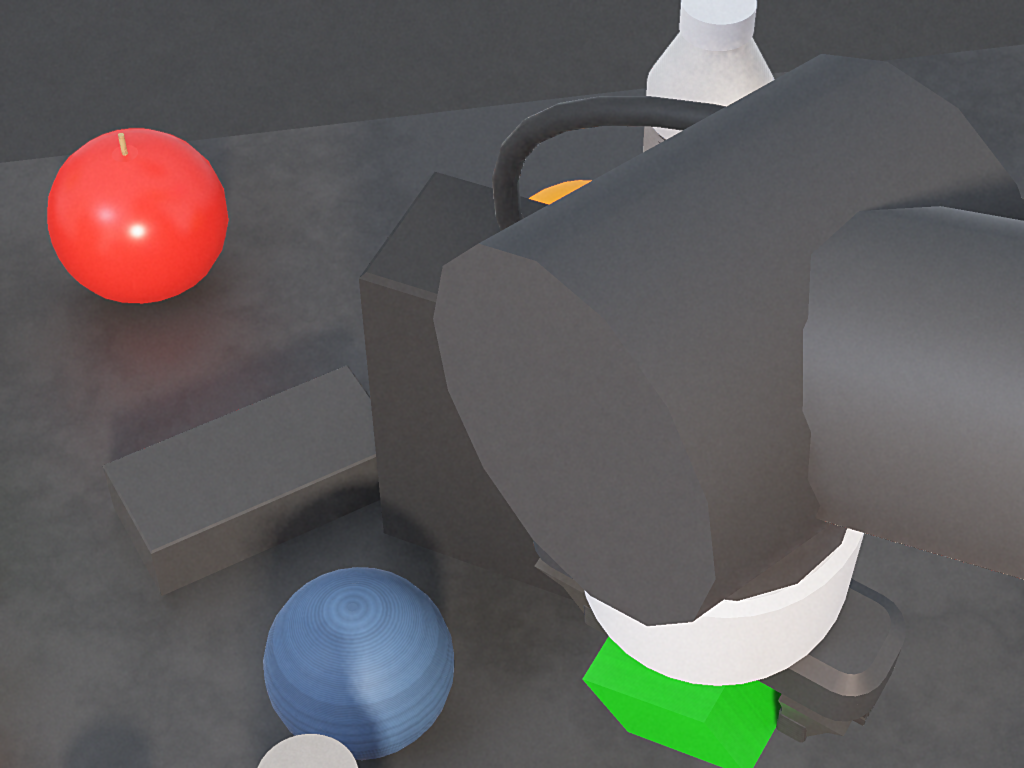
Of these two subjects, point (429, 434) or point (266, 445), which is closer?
point (429, 434)

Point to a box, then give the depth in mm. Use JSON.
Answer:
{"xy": [248, 479], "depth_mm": 699}

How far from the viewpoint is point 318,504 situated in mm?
708

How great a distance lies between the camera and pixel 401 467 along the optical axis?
2.221 ft

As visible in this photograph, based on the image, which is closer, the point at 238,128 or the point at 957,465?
the point at 957,465

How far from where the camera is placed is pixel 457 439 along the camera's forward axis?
650mm

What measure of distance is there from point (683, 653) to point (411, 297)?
19.2cm

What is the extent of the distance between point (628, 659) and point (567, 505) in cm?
19.6

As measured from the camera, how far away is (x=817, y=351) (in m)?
0.338

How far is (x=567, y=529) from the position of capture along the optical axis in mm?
385

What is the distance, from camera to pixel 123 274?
763 mm

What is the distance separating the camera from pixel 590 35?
7.374 ft

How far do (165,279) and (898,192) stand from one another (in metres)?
0.470

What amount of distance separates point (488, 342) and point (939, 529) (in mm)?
98

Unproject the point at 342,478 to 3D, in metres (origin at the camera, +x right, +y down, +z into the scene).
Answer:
(-0.066, 0.037, 0.705)

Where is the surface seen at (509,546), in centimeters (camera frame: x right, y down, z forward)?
(-0.1, 6.1, 68.4)

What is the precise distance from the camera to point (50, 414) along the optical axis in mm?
760
